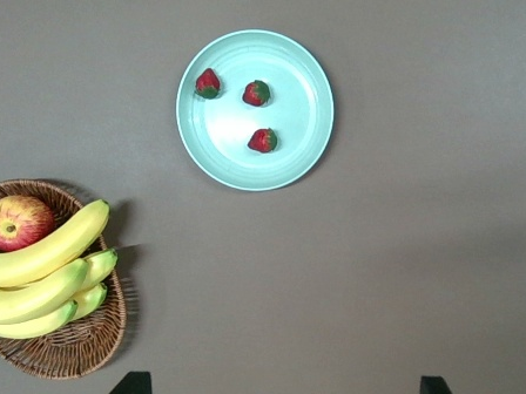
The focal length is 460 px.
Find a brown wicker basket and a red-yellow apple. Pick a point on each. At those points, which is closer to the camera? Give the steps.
Brown wicker basket: pixel (65, 353), depth: about 63.9 cm
Red-yellow apple: pixel (14, 221), depth: about 55.2 cm
Comparison: 55.2 < 63.9
Closer to the camera: red-yellow apple
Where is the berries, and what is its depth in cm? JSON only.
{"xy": [207, 83], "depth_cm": 56.4}
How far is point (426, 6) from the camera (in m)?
0.573
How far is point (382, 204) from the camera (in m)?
0.616
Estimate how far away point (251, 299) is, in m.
0.639
